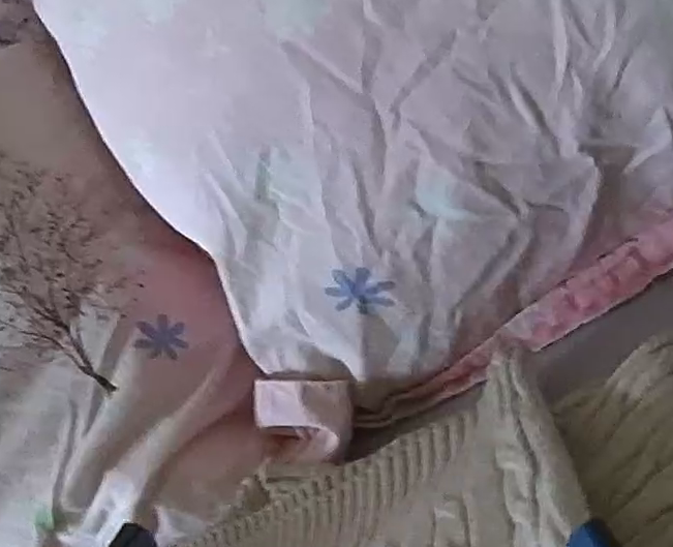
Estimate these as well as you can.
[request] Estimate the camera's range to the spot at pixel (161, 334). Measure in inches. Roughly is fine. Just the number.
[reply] 12
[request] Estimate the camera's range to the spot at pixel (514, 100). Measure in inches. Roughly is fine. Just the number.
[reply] 7
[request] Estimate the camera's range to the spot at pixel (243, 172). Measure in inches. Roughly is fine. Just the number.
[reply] 9
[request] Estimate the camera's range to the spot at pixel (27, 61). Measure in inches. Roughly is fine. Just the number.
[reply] 12
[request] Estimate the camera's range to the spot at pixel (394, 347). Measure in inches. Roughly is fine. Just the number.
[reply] 10
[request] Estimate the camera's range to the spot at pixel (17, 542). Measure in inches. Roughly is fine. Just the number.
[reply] 13
